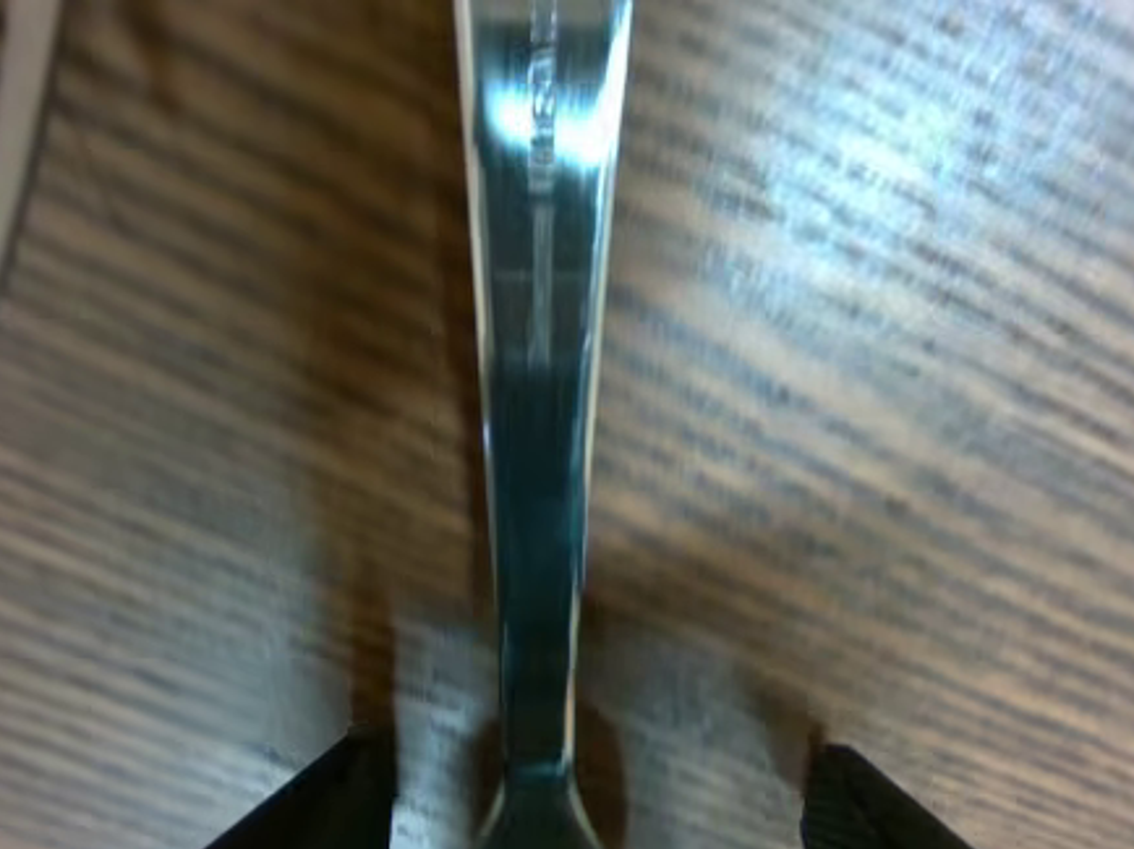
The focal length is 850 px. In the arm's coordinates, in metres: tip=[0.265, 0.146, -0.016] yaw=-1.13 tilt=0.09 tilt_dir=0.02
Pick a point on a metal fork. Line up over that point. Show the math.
Metal fork: pixel (542, 393)
Going straight down, the gripper lands at: (592, 773)
Gap right in the picture ~ -0.005 m
Gap up in the picture ~ 0.044 m
Picture right, in the arm's axes = (cos(yaw), sin(yaw)) = (cos(-1.13), sin(-1.13)) = (0.427, -0.904)
Picture up, in the arm's axes = (-sin(yaw), cos(yaw)) = (0.904, 0.427)
Move = gap right * picture right + gap up * picture up = -0.005 * (0.427, -0.904) + 0.044 * (0.904, 0.427) = (0.038, 0.023) m
Goal = tip + move = (0.265, 0.146) + (0.038, 0.023) = (0.303, 0.169) m
Length of the move = sqrt(0.038**2 + 0.023**2) = 0.044 m
Lined up already (within 0.02 m)? 0.044 >= 0.02, so no
